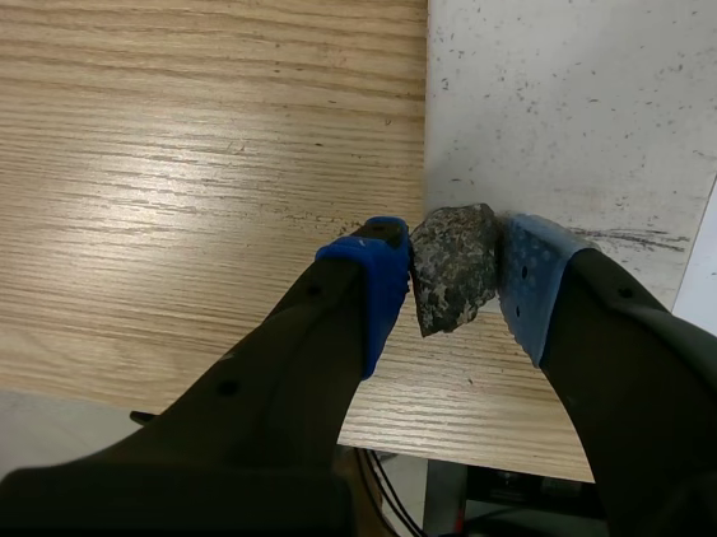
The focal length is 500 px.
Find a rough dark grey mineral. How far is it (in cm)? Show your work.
Position in the image: (454, 244)
Opposite edges: (455, 208), (455, 327)
Apparent size = 327 − 208 = 119 px
Real size ≈ 3.1 cm
Depth = focal length × real size / apparent size = 500 × 3.1 / 119 = 13.0 cm
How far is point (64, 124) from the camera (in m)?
0.132
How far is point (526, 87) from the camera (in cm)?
9.8
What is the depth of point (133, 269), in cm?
15.3
